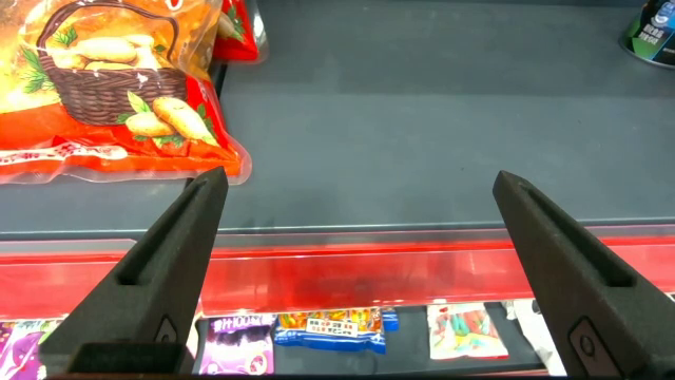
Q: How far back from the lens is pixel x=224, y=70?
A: 26.6cm
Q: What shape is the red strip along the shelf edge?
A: Long, straight and narrow
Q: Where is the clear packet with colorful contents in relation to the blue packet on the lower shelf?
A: The clear packet is to the right of the blue packet.
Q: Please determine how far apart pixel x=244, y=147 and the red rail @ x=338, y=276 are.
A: 10.0cm
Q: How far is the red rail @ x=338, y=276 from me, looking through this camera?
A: 18.4cm
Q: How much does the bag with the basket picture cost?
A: Can't tell from the photo
